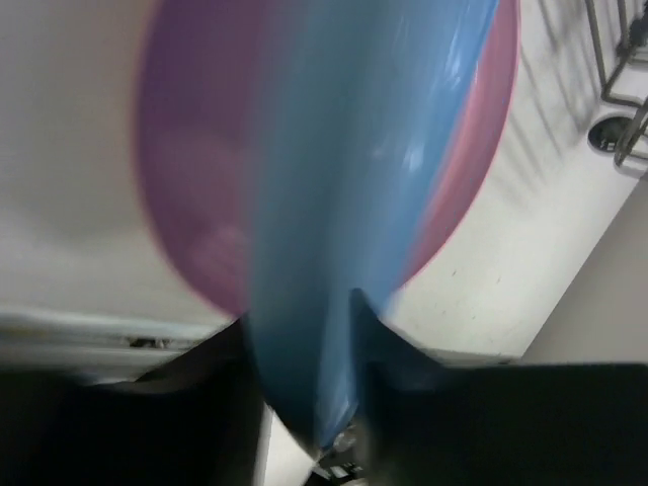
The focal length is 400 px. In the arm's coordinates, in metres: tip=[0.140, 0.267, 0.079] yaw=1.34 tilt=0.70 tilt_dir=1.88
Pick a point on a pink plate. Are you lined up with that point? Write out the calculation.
Pink plate: pixel (192, 182)
Spot straight below the gripper: (244, 237)
Gap right in the image: about -0.023 m
Gap up in the image: about 0.037 m
Image right, in the arm's axes = (cos(yaw), sin(yaw)) = (cos(1.34), sin(1.34)) = (0.229, 0.973)
Image up, in the arm's axes = (-sin(yaw), cos(yaw)) = (-0.973, 0.229)
Move = gap right * image right + gap up * image up = -0.023 * (0.229, 0.973) + 0.037 * (-0.973, 0.229) = (-0.041, -0.014) m
Goal = tip + move = (0.140, 0.267) + (-0.041, -0.014) = (0.099, 0.253) m
Distance to move = sqrt((-0.041)^2 + (-0.014)^2) = 0.043 m
Lined up (within 0.02 m)? 0.043 >= 0.02, so no
